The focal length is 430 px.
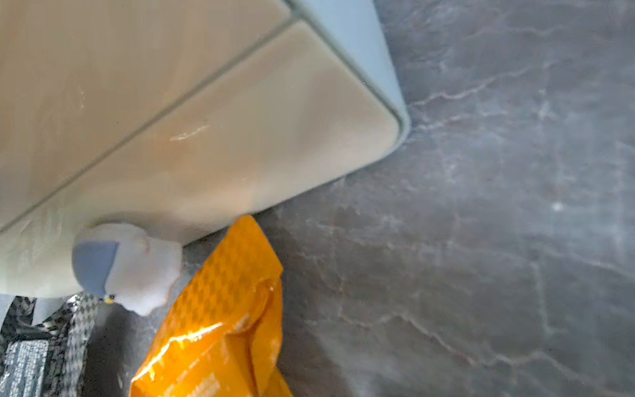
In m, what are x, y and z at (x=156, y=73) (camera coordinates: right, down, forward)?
(-0.029, -0.021, 0.071)

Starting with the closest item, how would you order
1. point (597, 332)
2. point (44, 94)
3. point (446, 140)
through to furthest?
point (44, 94) < point (597, 332) < point (446, 140)

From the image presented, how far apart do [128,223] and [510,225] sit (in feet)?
0.321

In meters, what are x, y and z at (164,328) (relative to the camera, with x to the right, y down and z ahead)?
(-0.047, 0.037, 0.124)

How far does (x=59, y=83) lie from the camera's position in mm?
67

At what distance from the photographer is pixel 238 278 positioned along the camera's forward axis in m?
0.120

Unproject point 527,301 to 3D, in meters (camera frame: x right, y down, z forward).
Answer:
(0.040, 0.019, 0.096)

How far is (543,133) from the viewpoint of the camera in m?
0.102

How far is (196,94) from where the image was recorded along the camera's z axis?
79 millimetres

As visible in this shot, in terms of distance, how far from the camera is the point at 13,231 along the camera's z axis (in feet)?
0.370

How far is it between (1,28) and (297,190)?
84mm

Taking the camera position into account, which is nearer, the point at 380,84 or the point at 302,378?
the point at 380,84

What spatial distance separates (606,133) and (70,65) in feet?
0.336

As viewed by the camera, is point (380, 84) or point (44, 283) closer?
point (380, 84)

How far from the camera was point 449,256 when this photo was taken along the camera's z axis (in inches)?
4.13

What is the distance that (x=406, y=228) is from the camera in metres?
0.111

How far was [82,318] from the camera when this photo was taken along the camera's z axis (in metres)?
0.152

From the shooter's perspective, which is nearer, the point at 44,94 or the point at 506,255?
the point at 44,94

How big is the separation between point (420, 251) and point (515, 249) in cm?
1.9

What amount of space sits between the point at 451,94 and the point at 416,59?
15 millimetres

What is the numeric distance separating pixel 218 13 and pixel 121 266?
7.7 cm

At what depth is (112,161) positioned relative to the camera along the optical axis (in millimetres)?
93

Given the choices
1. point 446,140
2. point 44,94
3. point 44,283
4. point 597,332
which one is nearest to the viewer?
point 44,94
